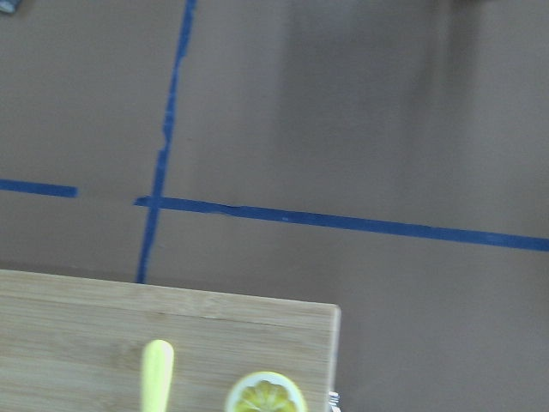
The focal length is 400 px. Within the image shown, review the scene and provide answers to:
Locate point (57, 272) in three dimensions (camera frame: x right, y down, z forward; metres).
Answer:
(-0.190, 0.059, 0.344)

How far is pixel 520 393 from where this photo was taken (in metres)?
0.299

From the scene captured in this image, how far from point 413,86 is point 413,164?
66 mm

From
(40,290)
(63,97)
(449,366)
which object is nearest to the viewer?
(449,366)

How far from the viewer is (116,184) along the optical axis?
0.347m

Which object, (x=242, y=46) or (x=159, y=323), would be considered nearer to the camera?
(x=159, y=323)

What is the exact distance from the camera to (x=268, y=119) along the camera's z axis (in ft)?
1.114

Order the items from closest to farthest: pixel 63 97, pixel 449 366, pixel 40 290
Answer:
pixel 449 366 < pixel 40 290 < pixel 63 97

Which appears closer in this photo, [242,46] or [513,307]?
[513,307]

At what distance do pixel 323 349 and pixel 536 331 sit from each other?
16.4 centimetres

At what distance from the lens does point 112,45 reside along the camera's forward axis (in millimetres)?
361

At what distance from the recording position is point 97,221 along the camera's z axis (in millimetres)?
345

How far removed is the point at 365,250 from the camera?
32.0 centimetres

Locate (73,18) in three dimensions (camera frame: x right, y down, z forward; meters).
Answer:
(-0.188, -0.174, 0.368)

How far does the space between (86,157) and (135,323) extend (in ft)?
0.500

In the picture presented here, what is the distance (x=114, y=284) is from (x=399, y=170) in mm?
249

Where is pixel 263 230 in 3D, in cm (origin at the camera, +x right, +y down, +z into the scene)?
(-1.0, 2.1, 33.0)

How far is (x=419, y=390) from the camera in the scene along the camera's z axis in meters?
0.306

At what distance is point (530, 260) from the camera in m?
0.308

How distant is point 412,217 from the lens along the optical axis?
12.58 inches

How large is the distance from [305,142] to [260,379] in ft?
0.626

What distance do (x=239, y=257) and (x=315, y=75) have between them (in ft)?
0.547

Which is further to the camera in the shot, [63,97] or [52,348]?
[63,97]
